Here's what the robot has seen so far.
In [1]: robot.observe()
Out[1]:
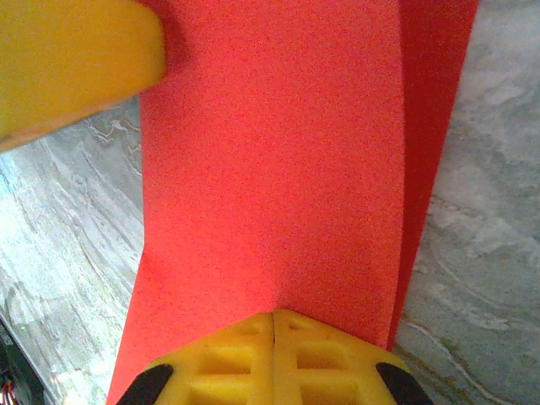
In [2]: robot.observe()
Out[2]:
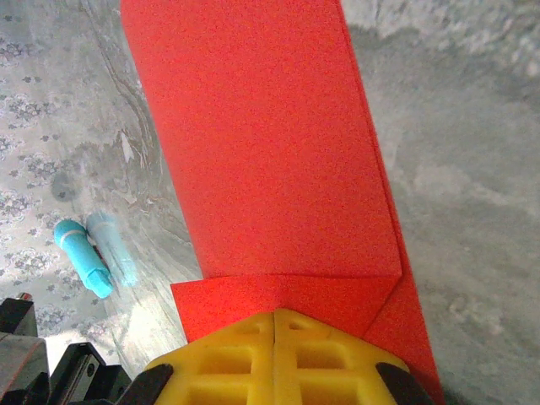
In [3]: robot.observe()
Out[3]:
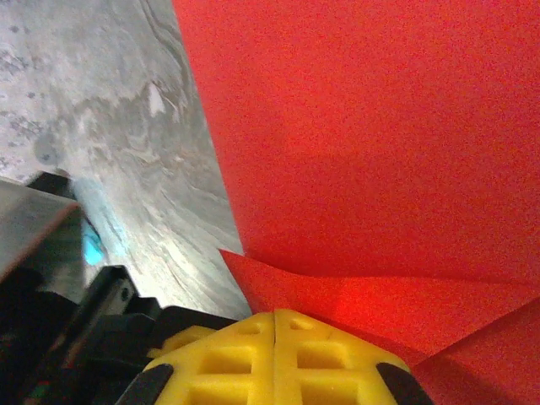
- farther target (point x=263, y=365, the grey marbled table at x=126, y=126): the grey marbled table at x=126, y=126
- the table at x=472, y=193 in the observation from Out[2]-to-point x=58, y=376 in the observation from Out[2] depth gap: 4 inches
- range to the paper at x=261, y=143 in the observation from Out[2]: 3 inches
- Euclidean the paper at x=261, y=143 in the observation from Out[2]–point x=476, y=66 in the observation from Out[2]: 2 inches
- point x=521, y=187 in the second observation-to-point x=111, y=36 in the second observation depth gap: 5 inches
